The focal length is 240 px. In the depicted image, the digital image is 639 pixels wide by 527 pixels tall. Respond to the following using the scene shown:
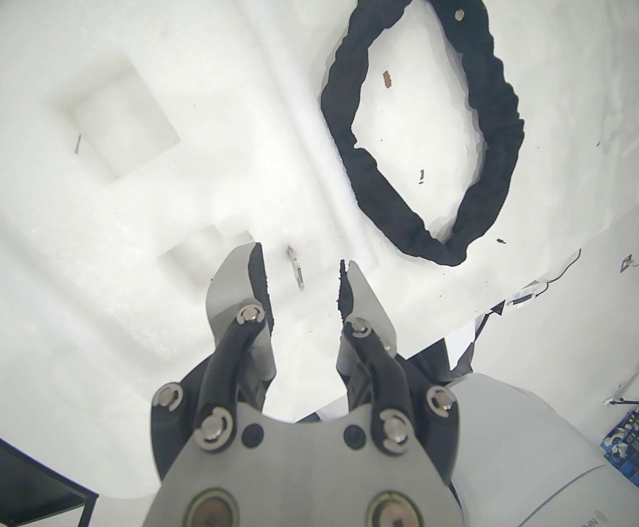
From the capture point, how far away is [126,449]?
9.30 inches

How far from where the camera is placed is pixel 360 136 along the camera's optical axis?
0.599 ft

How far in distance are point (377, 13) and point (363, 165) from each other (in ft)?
0.307

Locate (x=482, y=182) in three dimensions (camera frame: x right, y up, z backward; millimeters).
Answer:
(167, 80, -217)

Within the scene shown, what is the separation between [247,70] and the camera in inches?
5.85

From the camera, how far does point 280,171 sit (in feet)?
0.582

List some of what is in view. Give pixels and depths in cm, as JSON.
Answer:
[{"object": "key", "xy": [297, 270], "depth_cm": 20.7}]

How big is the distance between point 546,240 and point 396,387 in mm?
362

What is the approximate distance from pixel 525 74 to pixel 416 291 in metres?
0.228

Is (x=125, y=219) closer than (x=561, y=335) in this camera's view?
Yes

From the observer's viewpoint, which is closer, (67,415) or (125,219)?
(125,219)

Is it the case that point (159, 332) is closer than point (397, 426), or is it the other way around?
point (397, 426)

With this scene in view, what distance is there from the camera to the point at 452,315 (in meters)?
0.291

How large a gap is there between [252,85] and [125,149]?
9.3 cm

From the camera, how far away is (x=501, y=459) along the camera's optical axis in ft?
0.923

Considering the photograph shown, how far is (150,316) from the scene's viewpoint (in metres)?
0.192

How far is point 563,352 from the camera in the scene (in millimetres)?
1807

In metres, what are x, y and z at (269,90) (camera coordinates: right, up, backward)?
(-0.024, 0.119, -0.156)
